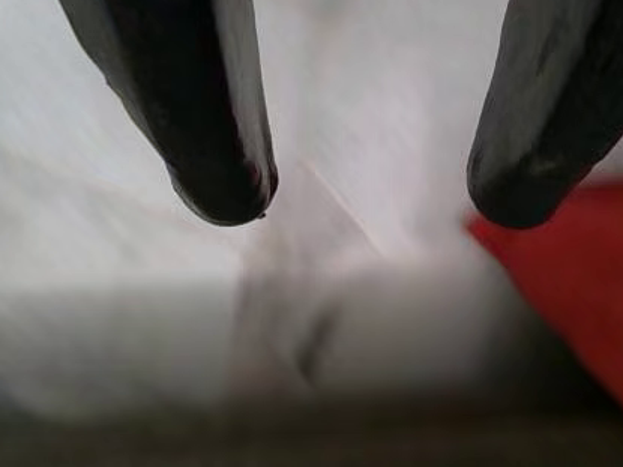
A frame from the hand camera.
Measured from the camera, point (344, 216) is 0.65 meters away.
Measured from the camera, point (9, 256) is 0.66 meters away.
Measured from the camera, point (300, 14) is 0.61 meters away.
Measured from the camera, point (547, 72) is 0.07 meters away.
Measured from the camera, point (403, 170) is 0.64 meters away.
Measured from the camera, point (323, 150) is 0.63 meters away.
